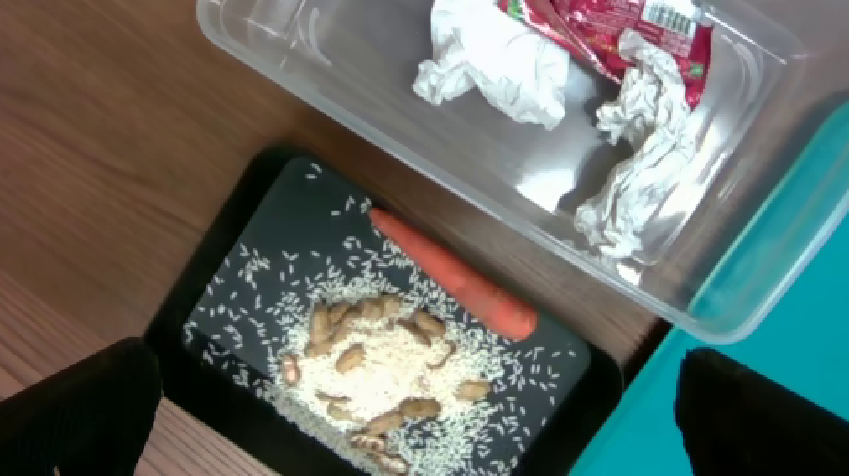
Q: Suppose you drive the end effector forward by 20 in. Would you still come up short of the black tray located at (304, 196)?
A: no
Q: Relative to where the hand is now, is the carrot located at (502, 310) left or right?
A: right
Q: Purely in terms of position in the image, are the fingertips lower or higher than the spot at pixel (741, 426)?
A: higher
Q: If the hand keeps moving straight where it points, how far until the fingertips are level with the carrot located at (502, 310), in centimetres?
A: roughly 20.1 cm
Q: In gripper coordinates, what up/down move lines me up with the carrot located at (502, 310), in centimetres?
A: 15.6 cm down
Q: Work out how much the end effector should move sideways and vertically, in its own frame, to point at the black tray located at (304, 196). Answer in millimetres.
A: 78 mm left, then 104 mm down
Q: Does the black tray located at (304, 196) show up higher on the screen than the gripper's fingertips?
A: yes
